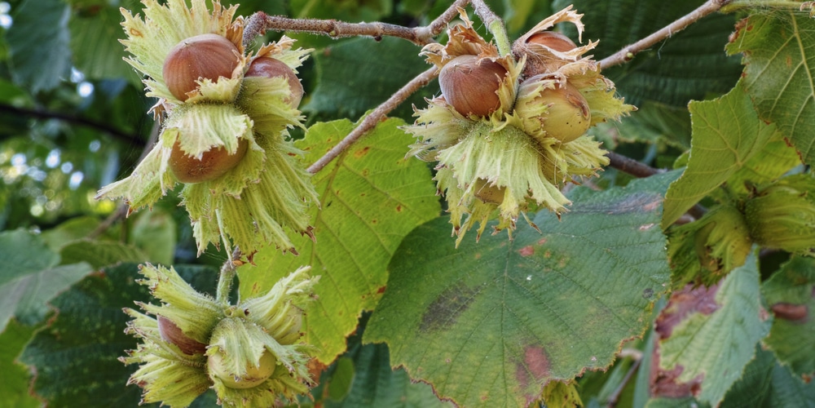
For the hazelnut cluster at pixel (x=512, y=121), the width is 0.050m.
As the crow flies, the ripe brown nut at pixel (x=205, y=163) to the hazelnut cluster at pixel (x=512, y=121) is 0.067m.
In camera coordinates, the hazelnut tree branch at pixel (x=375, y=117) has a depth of 0.278m.
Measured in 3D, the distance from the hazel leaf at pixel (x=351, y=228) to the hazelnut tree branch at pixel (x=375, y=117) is 0.045m.
